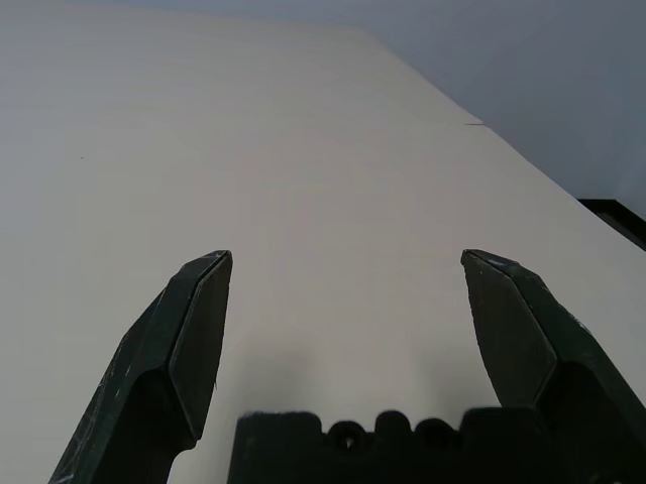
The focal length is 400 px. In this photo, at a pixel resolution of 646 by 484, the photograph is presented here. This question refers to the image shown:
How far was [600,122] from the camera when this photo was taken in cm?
95.3

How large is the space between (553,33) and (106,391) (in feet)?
3.259

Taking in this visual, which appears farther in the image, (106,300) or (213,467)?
(106,300)

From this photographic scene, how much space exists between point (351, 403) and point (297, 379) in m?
0.024

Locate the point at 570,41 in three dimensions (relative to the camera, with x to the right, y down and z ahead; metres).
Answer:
(0.522, -0.413, 0.809)

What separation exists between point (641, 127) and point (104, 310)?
4.083ft

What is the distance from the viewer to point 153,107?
1.266 ft

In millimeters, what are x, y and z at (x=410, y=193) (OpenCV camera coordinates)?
(72, -38, 308)

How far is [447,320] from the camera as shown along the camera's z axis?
201 mm

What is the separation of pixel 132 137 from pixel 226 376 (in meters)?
0.246

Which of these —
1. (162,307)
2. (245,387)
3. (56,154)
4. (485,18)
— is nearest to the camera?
(162,307)

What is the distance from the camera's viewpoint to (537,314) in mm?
83

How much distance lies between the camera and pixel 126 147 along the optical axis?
31.2cm

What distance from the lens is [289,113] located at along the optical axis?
415 mm

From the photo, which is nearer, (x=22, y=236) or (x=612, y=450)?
(x=612, y=450)

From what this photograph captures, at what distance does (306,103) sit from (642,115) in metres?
0.962

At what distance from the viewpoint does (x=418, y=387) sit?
16.6 centimetres

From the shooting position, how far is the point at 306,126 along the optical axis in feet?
1.287

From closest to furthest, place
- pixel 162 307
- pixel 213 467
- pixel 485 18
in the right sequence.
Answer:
pixel 162 307 < pixel 213 467 < pixel 485 18

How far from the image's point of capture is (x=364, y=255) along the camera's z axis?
0.774ft

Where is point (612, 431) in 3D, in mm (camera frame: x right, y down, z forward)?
(49, 32, 66)

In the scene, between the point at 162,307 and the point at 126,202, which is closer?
the point at 162,307

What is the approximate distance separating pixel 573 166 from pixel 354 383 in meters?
1.110
